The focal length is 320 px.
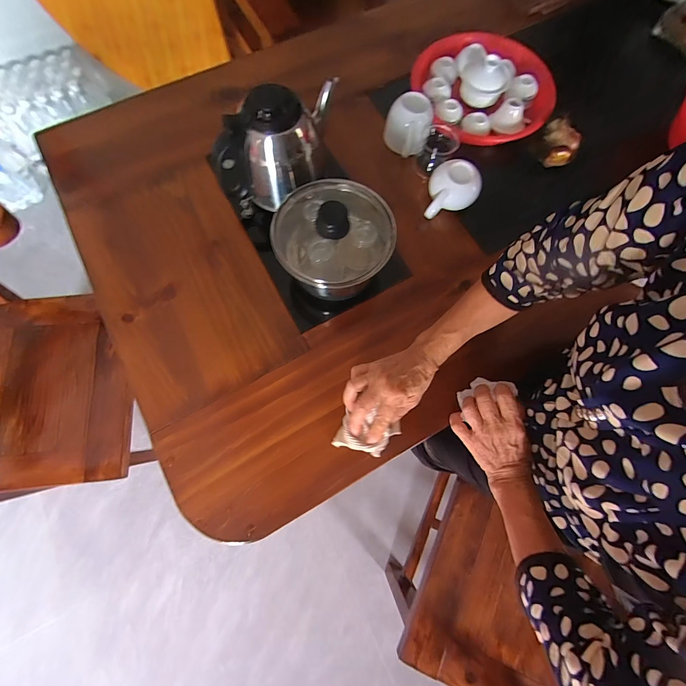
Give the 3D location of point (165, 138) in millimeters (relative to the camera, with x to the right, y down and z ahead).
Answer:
(-306, -352, 553)

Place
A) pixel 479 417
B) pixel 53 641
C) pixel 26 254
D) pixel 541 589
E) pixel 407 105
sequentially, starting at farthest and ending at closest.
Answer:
pixel 26 254, pixel 53 641, pixel 407 105, pixel 479 417, pixel 541 589

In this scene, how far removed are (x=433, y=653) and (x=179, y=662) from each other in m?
0.835

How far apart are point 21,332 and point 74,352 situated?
0.465 ft

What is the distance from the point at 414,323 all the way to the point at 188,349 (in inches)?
13.21

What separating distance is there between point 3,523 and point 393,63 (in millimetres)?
1716

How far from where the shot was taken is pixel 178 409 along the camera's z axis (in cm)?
44.7

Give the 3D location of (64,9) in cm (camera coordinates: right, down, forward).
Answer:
(-88.8, -106.0, 102.4)

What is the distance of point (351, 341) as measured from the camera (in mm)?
477

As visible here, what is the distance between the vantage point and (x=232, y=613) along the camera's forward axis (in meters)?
1.016

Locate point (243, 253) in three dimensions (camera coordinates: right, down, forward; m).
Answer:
(-0.160, -0.144, 0.518)

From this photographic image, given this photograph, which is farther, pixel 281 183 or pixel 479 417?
pixel 281 183

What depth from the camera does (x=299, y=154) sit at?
18.61 inches

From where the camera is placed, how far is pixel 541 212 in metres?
0.662

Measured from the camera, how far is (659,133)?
0.573 meters

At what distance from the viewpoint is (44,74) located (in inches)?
42.39

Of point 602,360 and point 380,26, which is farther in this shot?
point 380,26

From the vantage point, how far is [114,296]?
1.605ft

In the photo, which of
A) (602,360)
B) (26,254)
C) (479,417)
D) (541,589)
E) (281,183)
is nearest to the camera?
(602,360)

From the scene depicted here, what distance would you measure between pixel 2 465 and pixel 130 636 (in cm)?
68.5

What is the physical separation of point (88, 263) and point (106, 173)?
0.171 meters

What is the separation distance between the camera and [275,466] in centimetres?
43.1

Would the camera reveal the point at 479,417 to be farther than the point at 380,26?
No
